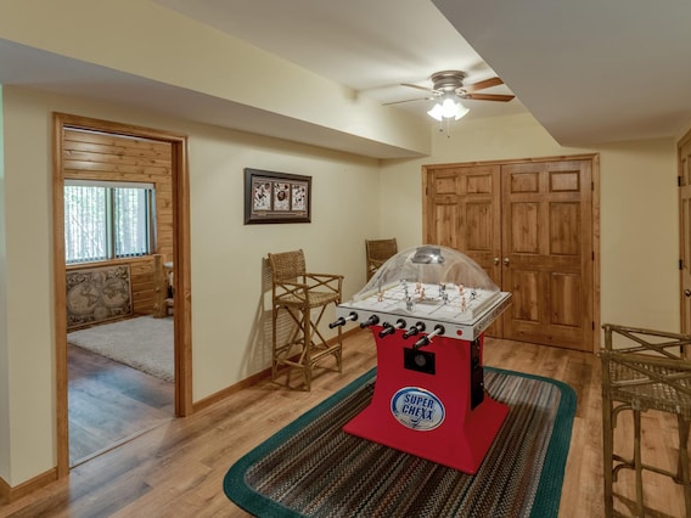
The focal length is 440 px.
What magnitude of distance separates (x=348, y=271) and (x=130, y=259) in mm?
3494

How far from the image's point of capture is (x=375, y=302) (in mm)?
3042

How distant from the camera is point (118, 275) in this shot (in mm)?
6295

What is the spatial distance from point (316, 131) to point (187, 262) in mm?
1516

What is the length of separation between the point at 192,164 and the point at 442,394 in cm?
240

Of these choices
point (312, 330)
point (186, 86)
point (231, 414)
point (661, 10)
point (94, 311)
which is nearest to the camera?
point (661, 10)

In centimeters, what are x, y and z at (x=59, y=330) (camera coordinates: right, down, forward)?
(-164, 41, 252)

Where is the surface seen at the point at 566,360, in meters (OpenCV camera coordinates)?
(2.22, 1.02, 4.39)

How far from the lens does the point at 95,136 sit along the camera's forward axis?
5.64 meters

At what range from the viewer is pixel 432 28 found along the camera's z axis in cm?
256

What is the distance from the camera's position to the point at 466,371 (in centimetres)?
267

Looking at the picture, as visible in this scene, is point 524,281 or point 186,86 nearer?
point 186,86

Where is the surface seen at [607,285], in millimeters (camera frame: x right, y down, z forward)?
(2698, 269, 4497)

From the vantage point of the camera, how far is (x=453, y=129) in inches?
207

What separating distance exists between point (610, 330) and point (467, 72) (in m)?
2.09

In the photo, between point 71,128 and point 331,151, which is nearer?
point 71,128

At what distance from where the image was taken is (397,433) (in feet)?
9.36

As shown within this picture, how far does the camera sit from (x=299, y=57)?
10.0 feet

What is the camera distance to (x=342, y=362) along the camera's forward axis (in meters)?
4.36

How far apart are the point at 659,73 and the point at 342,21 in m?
1.68

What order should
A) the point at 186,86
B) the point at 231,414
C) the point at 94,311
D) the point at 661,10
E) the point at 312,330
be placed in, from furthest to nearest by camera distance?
the point at 94,311 → the point at 312,330 → the point at 231,414 → the point at 186,86 → the point at 661,10

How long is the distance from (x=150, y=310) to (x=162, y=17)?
5.13 metres

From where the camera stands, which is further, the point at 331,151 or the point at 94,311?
the point at 94,311
